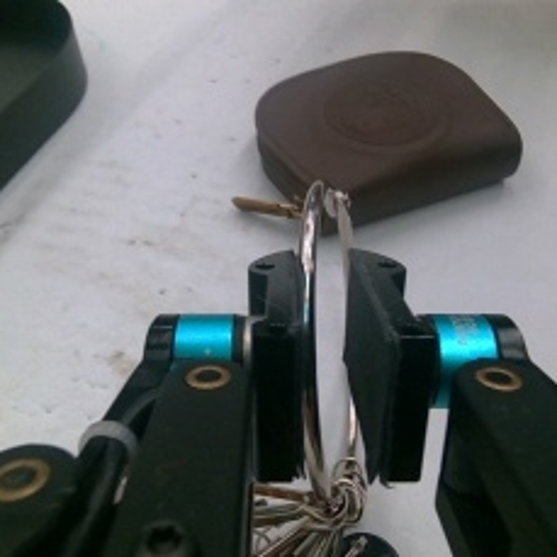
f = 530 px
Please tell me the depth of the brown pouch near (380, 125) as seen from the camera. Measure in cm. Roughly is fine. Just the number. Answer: 23
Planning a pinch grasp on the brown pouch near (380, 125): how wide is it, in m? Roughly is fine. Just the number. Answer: 0.11
